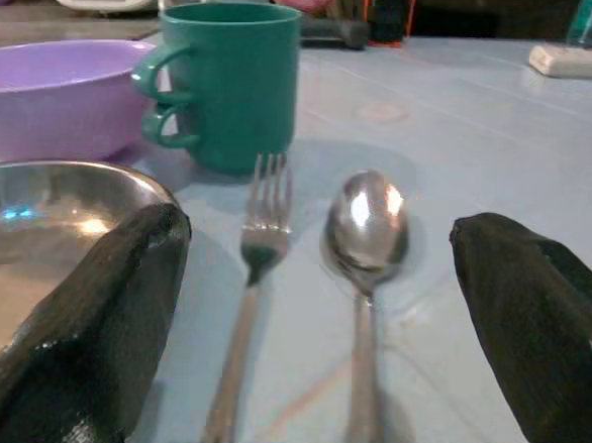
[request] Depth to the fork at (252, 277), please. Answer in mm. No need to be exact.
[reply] 176 millimetres
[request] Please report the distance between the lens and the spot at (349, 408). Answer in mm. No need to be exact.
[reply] 129 millimetres
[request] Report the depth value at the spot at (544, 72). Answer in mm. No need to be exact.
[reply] 473 millimetres
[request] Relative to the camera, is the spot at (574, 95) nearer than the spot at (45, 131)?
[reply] no
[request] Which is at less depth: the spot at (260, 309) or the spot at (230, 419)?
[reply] the spot at (230, 419)
